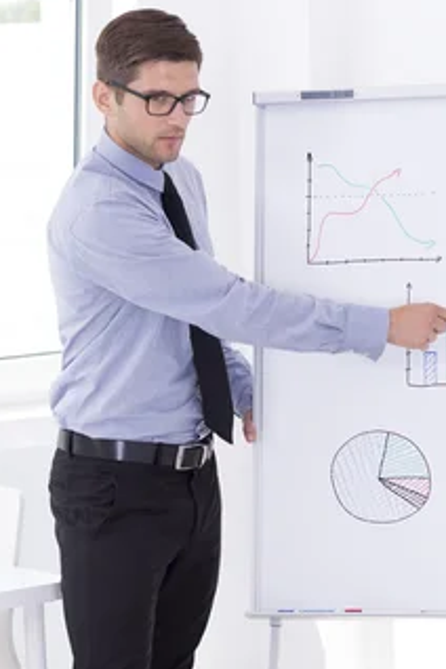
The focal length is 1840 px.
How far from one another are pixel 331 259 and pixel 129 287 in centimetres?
40

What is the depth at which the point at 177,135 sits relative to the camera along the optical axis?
131 inches

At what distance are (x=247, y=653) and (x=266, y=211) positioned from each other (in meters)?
1.97

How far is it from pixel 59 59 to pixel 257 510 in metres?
1.93

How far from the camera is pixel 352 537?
11.1ft

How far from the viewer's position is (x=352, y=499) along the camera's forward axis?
339 cm

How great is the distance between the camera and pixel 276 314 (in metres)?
3.23

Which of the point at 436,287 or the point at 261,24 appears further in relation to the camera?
the point at 261,24

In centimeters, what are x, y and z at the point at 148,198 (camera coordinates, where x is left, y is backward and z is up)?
(13, -333, 24)

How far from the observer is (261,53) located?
488 centimetres

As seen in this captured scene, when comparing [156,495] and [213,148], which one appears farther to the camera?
[213,148]

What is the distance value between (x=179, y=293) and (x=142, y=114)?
0.33m

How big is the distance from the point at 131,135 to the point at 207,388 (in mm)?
474

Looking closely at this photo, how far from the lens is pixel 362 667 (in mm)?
4837

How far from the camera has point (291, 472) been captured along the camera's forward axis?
3424 millimetres

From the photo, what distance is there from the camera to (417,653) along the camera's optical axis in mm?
4651

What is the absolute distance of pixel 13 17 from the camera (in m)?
4.90

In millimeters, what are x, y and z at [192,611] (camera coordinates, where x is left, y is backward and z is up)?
(59, -3496, -529)

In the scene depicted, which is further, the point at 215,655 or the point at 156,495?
the point at 215,655

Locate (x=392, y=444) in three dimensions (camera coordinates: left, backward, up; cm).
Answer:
(-31, -337, -20)

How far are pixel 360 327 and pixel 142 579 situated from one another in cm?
61
